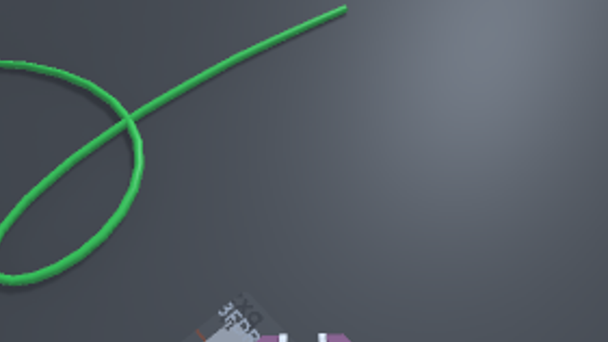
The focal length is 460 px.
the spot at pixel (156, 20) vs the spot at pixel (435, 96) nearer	The spot at pixel (435, 96).
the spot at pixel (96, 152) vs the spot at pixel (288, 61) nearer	The spot at pixel (96, 152).
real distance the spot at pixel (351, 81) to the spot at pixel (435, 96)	5cm.
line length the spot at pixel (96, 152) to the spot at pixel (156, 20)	12cm.
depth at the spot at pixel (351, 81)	28cm.
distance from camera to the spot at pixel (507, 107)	27cm.
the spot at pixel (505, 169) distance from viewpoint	25cm.
